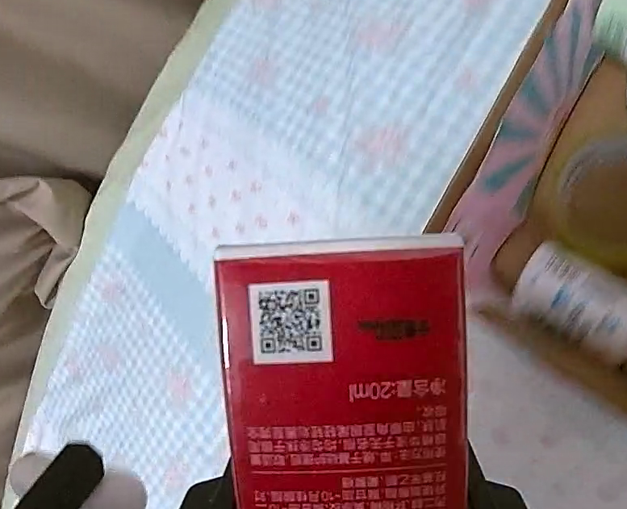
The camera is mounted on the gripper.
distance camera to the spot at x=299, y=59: 51.5 centimeters
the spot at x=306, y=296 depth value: 8.1 centimeters
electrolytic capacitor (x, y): not found
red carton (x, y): x=349, y=453
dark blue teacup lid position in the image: can't see any dark blue teacup lid
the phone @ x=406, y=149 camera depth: not in the image
